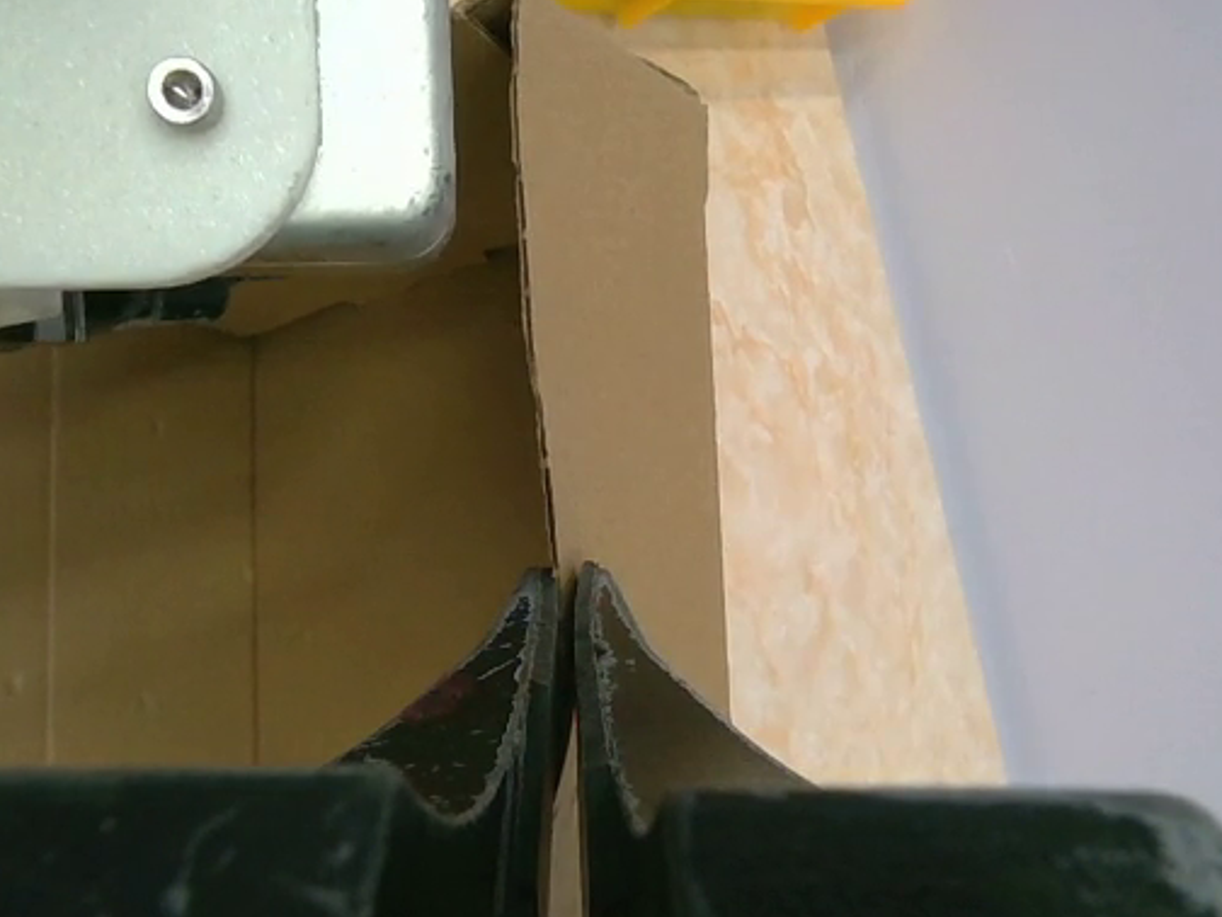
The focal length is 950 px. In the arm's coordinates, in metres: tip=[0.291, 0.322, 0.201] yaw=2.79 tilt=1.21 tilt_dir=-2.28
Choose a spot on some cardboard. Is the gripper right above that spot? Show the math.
Cardboard: at (149, 547)
Spot straight below the gripper: (167, 619)
Gap right in the image ≈ -0.008 m
Gap up in the image ≈ 0.021 m
Image right, in the arm's axes = (cos(yaw), sin(yaw)) = (cos(2.79), sin(2.79)) = (-0.939, 0.344)
Image up, in the arm's axes = (-sin(yaw), cos(yaw)) = (-0.344, -0.939)
Move = gap right × image right + gap up × image up = -0.008 × (-0.939, 0.344) + 0.021 × (-0.344, -0.939) = (0.000, -0.022) m
Goal = tip + move = (0.291, 0.322) + (0.000, -0.022) = (0.291, 0.300) m
Distance to move = √(0.000² + (-0.022)²) = 0.022 m
Lined up (within 0.02 m)? 0.022 ≥ 0.02, so no
